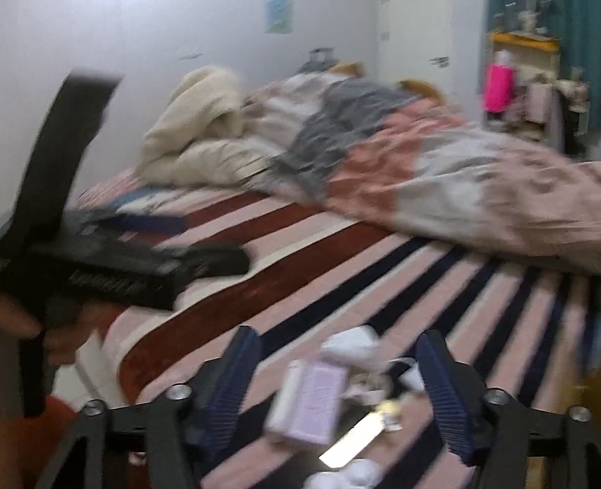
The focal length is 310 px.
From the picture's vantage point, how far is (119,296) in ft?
0.392

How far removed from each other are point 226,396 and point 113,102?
2.253 metres

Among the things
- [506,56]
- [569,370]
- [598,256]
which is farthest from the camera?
[506,56]

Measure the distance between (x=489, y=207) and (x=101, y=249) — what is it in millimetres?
510

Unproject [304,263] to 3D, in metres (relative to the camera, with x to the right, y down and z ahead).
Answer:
(0.006, 0.029, 0.472)

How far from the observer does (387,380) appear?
28.1cm

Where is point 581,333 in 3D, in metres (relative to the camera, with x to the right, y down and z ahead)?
(0.388, 0.124, 0.284)

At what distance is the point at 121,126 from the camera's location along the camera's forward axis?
1768 millimetres

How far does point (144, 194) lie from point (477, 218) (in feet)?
2.557

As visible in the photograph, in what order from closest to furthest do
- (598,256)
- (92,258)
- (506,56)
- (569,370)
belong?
(92,258)
(569,370)
(598,256)
(506,56)

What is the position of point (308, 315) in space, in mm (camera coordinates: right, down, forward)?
(9, 88, 378)

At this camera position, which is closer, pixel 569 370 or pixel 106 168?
pixel 569 370

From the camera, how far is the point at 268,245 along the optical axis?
51.7 centimetres

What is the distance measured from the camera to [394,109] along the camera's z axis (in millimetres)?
666

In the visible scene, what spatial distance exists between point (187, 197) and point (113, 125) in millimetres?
1596

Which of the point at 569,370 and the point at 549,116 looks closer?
the point at 569,370

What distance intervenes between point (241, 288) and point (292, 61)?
254.7cm

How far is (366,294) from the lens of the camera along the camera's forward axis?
1.339ft

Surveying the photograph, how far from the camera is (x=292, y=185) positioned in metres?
0.670

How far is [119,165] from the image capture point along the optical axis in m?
1.867

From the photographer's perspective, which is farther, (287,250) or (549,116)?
(549,116)

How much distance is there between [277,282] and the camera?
0.437 meters

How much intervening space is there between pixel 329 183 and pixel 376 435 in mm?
486
